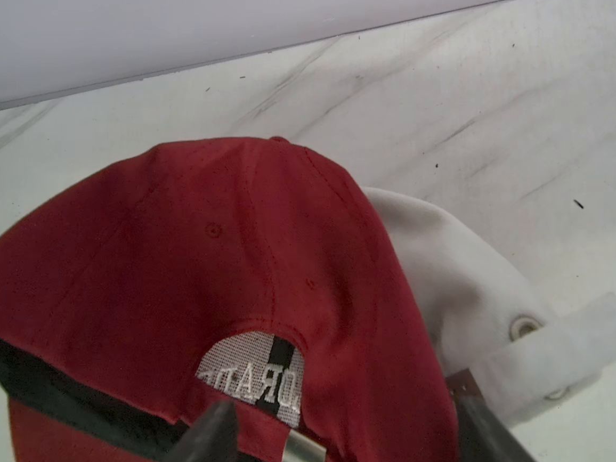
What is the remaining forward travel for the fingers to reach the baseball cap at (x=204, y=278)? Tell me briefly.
The axial distance from the jaws to the baseball cap at (x=204, y=278) is 8.7 centimeters.
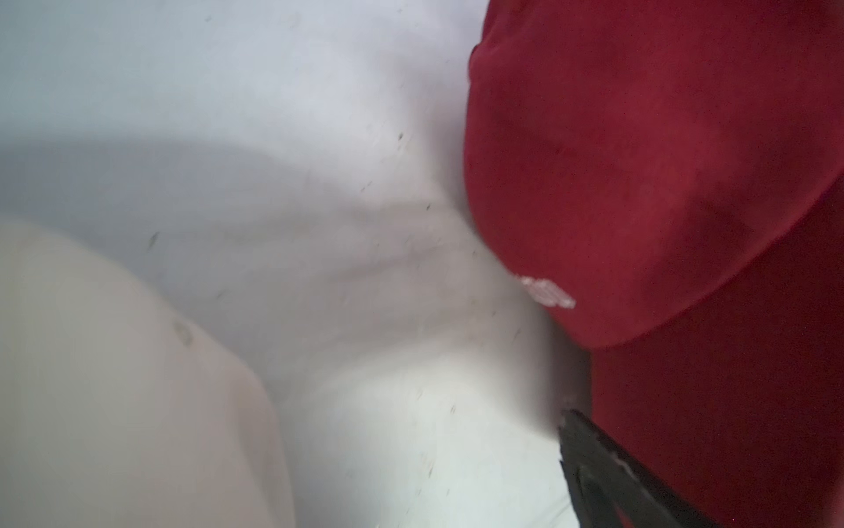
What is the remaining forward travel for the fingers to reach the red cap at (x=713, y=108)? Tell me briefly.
The axial distance from the jaws to the red cap at (x=713, y=108) is 1.8 centimeters.
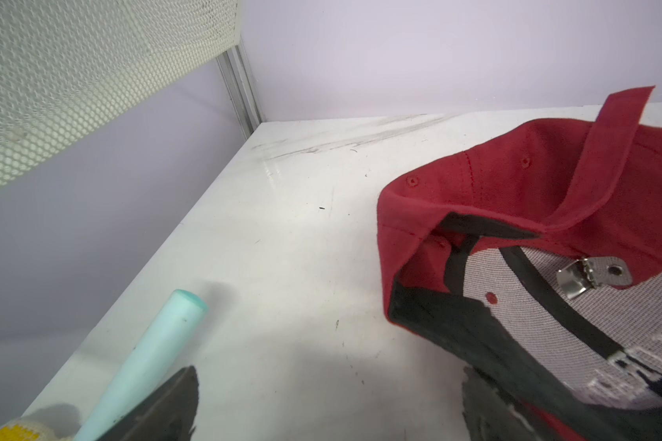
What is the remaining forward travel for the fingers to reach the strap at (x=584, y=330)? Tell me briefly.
The axial distance from the jaws to the strap at (x=584, y=330) is 5.1 centimeters.
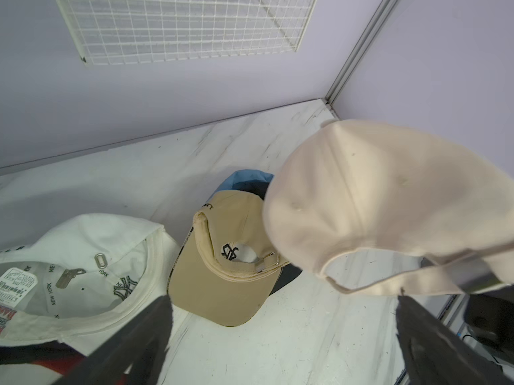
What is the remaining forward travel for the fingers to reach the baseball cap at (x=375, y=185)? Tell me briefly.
The axial distance from the jaws to the baseball cap at (x=375, y=185) is 7.7 centimeters.
